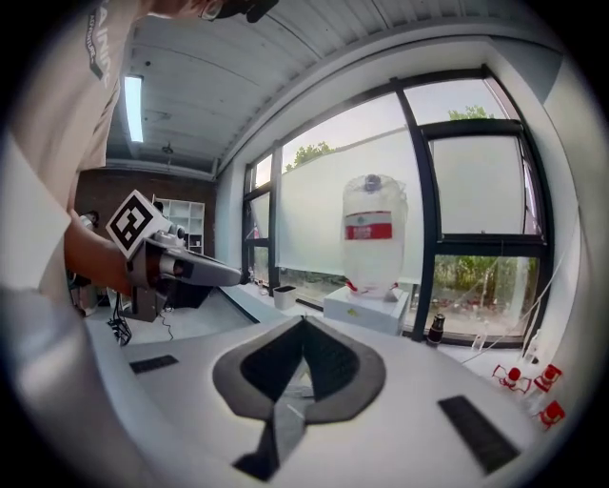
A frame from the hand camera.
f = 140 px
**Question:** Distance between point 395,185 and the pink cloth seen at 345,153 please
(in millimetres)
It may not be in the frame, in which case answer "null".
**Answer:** null

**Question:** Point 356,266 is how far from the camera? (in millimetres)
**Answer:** Roughly 519 mm.

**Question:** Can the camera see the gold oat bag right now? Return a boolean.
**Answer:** False

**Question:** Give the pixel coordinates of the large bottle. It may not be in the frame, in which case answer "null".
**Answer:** 373,233

